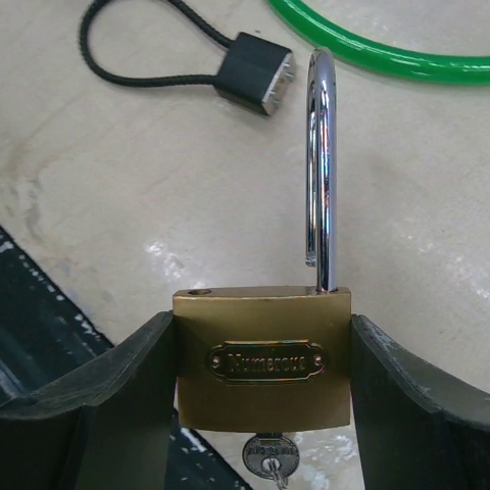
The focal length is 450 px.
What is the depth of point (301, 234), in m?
0.233
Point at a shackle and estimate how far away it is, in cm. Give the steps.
Pixel: (321, 153)
Opposite edges: (321, 48), (321, 291)
Size in the image = 291 − 48 = 243 px
Actual size ≈ 7.9 cm
Depth = focal length × actual size ÷ size in the image = 450 × 7.9 ÷ 243 = 14.6 cm
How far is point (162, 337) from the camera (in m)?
0.115
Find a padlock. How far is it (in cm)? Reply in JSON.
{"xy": [263, 359], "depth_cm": 13.7}
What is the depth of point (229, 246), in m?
0.243
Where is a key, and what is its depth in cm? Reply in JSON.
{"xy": [272, 461], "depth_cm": 14.0}
